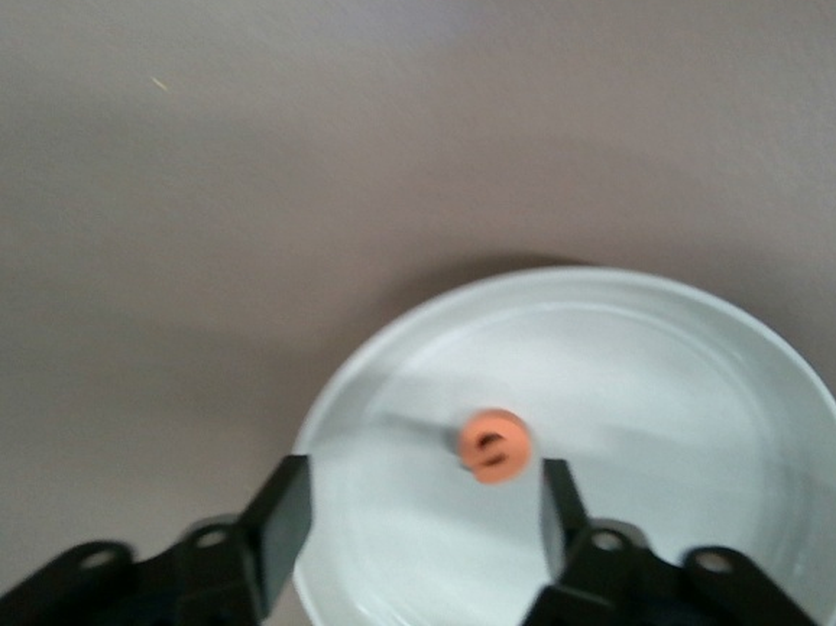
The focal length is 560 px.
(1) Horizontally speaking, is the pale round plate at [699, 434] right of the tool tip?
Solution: Yes
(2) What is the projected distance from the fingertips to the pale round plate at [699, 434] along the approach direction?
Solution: 37 millimeters
